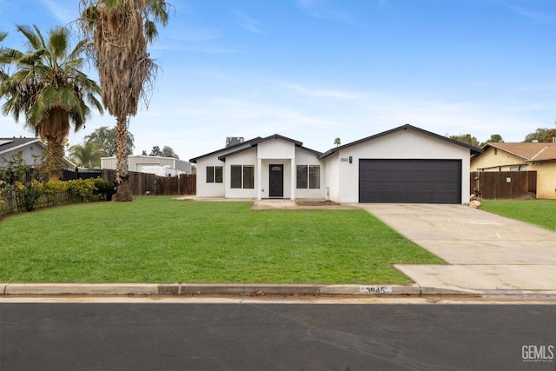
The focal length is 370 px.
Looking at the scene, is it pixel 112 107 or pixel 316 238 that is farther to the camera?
pixel 112 107

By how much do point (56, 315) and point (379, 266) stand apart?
17.0ft

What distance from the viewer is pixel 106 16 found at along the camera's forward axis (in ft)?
62.3

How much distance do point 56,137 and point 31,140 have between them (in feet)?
22.0

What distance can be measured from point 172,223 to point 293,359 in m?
8.77

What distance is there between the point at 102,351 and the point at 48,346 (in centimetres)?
63

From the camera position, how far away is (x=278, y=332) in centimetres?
425

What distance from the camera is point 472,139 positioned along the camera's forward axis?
45.4m

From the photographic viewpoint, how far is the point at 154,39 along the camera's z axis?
21.4 meters

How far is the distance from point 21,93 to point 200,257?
60.0 feet

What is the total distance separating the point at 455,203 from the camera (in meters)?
19.2

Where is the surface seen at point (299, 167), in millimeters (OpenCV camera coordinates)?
(1394, -1195, 24156)

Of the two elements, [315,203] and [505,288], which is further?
[315,203]

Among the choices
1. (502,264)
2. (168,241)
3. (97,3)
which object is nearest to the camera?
(502,264)

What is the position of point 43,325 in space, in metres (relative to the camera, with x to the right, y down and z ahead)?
(-2.81, 1.68, 4.42)

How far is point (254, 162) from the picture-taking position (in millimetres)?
23922

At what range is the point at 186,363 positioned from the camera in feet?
11.5

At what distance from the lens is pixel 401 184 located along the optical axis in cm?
1931

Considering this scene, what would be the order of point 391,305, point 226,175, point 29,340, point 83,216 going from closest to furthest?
point 29,340, point 391,305, point 83,216, point 226,175

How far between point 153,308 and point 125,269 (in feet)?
5.56

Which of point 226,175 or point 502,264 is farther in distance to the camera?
point 226,175

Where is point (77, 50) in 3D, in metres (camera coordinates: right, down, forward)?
(-10.98, -7.38, 20.22)

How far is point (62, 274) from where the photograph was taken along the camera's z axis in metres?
6.19
